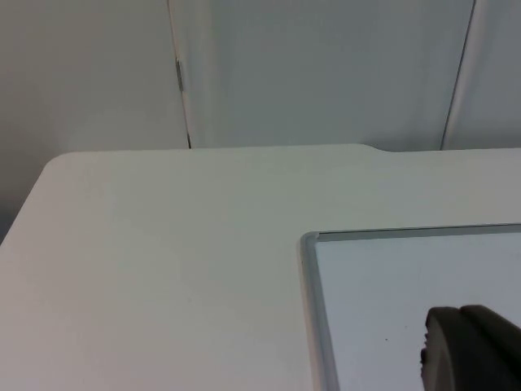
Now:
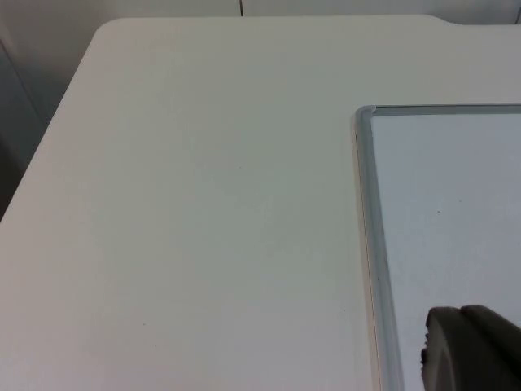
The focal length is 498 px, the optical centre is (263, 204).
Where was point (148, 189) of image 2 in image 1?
[89, 330]
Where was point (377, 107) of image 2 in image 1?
[320, 234]
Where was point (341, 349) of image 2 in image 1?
out of view
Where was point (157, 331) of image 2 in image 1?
out of view
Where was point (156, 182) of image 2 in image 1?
[98, 321]
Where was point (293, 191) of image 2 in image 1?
[241, 324]
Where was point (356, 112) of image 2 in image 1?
[301, 238]
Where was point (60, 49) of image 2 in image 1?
[8, 182]
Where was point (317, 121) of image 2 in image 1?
[263, 249]
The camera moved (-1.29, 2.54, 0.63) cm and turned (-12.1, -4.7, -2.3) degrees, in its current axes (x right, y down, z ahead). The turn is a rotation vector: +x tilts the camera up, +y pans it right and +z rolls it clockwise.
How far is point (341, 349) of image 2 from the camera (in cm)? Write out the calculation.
Same point in image 1: out of view, so can't triangulate
Estimated depth ≈ 39.4 cm
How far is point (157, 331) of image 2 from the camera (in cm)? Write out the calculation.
Same point in image 1: out of view, so can't triangulate
Estimated depth ≈ 40.8 cm
